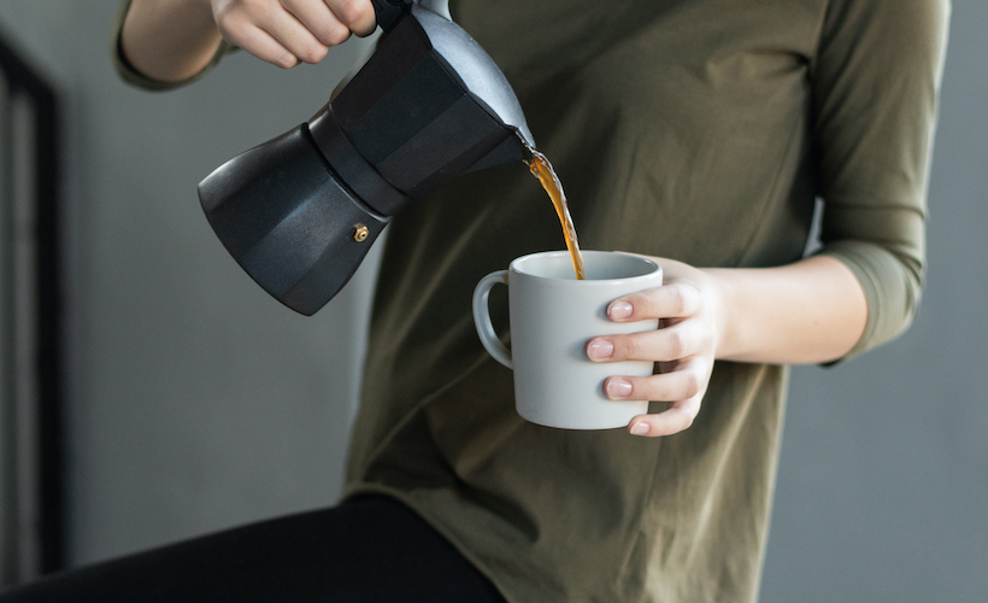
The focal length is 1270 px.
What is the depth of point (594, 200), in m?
0.85
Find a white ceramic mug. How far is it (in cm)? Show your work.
Position in the image: (565, 335)
Edges: (563, 251), (570, 427)
Span in the image = sqrt((570 - 563)**2 + (427 - 251)**2) = 176 px
Actual span ~ 9.8 cm
Distance = focal length * actual span / span in the image = 1270 * 9.8 / 176 = 70.7 cm
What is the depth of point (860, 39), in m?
0.84
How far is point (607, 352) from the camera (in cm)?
68.9
